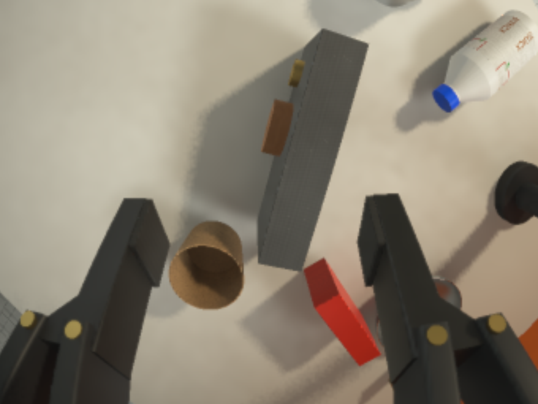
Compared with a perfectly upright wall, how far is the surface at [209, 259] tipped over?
around 90 deg
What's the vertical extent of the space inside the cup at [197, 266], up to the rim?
around 0.070 meters
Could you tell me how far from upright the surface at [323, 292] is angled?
around 1 deg
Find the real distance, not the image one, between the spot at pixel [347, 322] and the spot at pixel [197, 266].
around 0.183 meters
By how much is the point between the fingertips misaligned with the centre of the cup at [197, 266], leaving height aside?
around 0.143 meters
